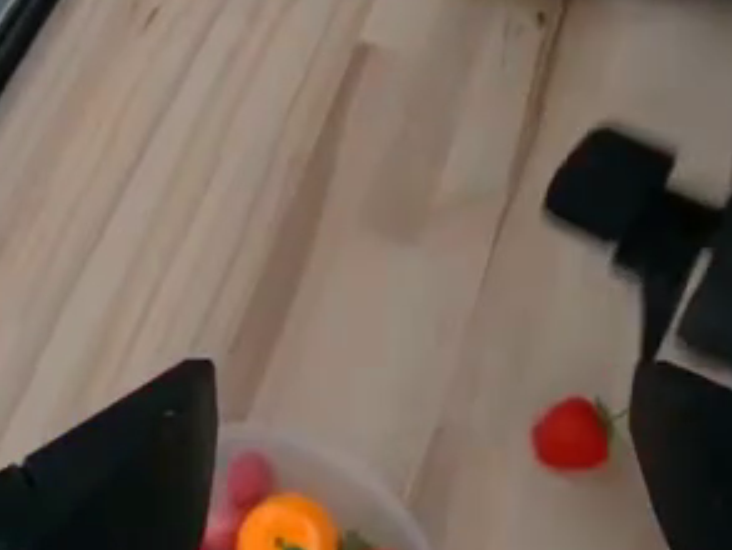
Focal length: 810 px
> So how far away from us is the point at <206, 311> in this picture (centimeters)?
The depth is 53 centimeters.
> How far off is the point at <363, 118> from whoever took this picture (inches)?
It's roughly 23 inches from the lens.
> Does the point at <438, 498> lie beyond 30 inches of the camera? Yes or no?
No.
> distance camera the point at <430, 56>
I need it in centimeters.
Estimated at 61 centimeters.
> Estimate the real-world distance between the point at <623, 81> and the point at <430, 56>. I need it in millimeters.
That's roughly 143 millimeters.
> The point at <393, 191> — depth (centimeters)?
It's about 56 centimeters away.
